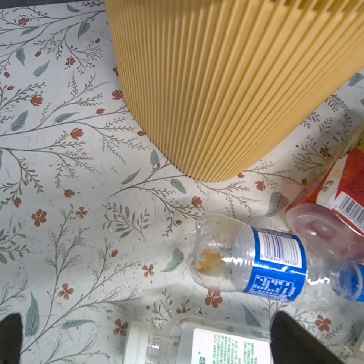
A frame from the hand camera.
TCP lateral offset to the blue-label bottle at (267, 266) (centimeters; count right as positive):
10
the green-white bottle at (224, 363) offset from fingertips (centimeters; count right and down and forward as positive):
6, 11, 5
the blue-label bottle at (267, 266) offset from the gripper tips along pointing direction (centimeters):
9
